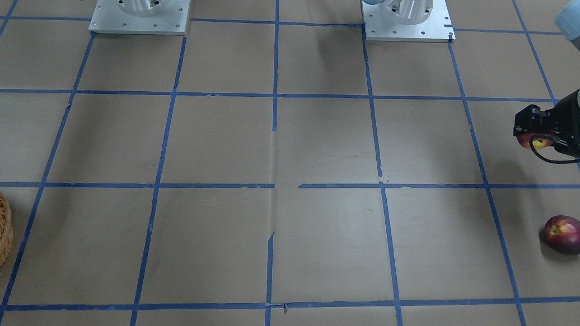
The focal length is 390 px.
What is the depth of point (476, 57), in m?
1.06
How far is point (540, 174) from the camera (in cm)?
89.9
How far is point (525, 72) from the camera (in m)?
1.04
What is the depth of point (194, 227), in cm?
80.1
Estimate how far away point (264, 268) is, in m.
0.77
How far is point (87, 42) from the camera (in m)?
1.03
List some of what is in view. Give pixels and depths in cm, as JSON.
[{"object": "dark red apple", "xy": [569, 235], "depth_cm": 76.1}]
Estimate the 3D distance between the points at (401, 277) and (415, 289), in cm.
3.5
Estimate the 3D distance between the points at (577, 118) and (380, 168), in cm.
38.1
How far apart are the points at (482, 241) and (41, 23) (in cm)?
121.9
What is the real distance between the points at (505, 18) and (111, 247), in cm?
117.9
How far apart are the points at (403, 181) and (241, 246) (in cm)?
37.8
